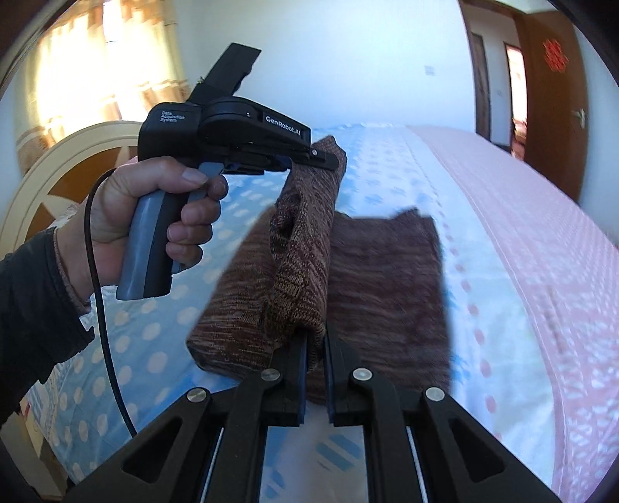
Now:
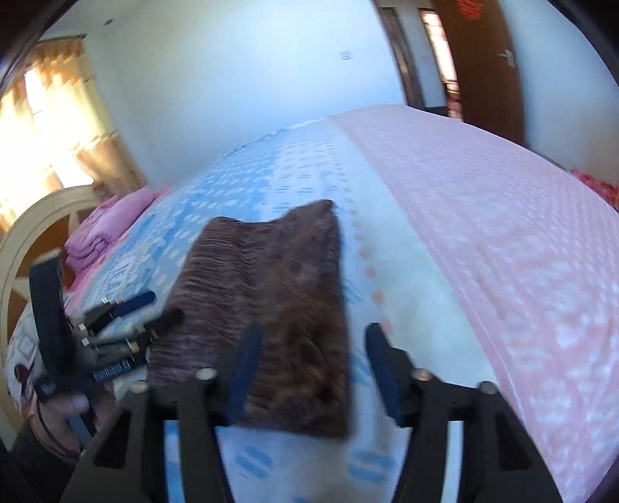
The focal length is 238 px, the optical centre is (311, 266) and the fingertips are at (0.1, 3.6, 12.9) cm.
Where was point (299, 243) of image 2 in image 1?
[407, 244]
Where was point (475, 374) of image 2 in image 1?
[540, 391]
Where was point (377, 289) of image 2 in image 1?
[472, 302]
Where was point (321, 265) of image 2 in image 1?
[427, 269]
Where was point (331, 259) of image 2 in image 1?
[435, 266]
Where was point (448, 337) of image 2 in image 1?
[525, 357]
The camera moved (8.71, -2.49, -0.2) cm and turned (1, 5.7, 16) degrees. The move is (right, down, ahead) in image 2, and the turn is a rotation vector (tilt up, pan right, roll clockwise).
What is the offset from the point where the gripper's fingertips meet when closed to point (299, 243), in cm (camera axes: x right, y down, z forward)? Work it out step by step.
In image 1: (407, 244)
Lens distortion: small
Without the rotation = (407, 244) rotated by (-1, -5.7, -16) degrees = (372, 227)
Shift in x = 372 - 299 = 73 px
Pixels from centre = 372 - 311 = 61 px
Depth = (focal length * move right - pixels from centre * move ahead) / shift = (238 * 8.71 - 61 * (-0.2)) / 73 = (2072.98 - (-12.2)) / 73 = 2085.18 / 73 = 28.6 cm
Right of the camera = (x - centre x) * depth / focal length = (299 - 311) * 28.6 / 238 = -1.4 cm
Down from the camera = (y - centre y) * depth / focal length = (243 - 266) * 28.6 / 238 = -2.8 cm
From the fingertips = (right, down, depth) - fingertips = (-1.4, -2.8, 28.6) - (0.1, 3.6, 12.9) = (-1.5, -6.4, 15.7) cm
Would closing now pinch that exact spot? no
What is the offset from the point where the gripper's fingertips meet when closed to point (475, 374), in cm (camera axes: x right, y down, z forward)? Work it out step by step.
In image 1: (540, 391)
Lens distortion: large, but it has little effect on this depth
Without the rotation = (540, 391) rotated by (-1, -5.7, -16) degrees = (523, 325)
Shift in y = 325 - 374 = -49 px
Pixels from centre = 325 - 266 = 59 px
Depth = (focal length * move down - pixels from centre * move ahead) / shift = (238 * (-2.49) - 59 * (-0.2)) / (-49) = (-592.62 - (-11.8)) / (-49) = -580.82 / (-49) = 11.9 cm
Right of the camera ≈ 11.0 cm
Down from the camera ≈ 7.3 cm
From the fingertips = (right, down, depth) - fingertips = (11.0, 7.3, 11.9) - (0.1, 3.6, 12.9) = (10.9, 3.7, -1.0) cm
Would closing now pinch that exact spot? no
